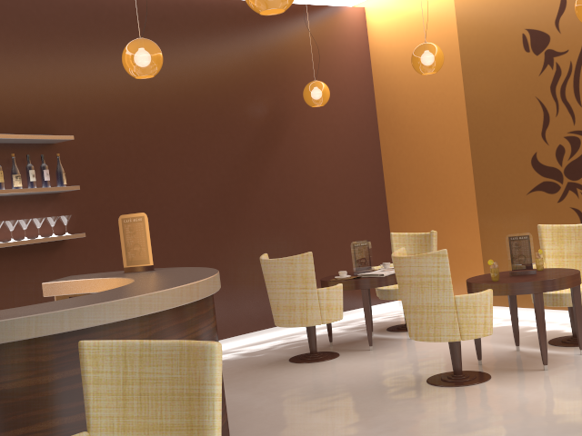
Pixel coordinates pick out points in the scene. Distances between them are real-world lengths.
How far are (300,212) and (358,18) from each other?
8.52ft

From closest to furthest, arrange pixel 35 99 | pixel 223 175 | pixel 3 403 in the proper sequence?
pixel 3 403 < pixel 35 99 < pixel 223 175

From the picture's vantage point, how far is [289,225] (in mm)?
9289

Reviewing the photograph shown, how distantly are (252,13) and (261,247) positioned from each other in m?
2.66

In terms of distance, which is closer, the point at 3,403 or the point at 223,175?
the point at 3,403

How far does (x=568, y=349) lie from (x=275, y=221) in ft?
12.0

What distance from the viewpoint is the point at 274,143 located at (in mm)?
9217

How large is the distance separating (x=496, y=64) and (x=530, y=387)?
3981 mm

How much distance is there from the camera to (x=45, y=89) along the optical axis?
23.6 ft

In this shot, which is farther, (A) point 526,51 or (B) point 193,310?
(A) point 526,51

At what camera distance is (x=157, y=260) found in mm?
8090

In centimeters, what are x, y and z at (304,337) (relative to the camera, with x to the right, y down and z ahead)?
(14, 130, 877)

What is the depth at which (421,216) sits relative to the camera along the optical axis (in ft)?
31.6

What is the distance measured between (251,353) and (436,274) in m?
2.98

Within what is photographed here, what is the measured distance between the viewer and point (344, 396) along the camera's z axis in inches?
234

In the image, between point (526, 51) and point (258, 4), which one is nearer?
point (258, 4)

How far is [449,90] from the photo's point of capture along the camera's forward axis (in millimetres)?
9023

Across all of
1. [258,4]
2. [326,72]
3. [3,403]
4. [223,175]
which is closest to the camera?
[3,403]

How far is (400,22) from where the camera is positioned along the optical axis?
958cm

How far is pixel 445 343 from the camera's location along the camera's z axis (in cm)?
752

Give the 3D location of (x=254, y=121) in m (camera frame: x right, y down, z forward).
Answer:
(-0.41, -1.09, 9.07)

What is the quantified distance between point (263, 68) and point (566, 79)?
332 cm

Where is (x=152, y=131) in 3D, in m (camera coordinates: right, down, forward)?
(-1.41, -0.88, 8.16)
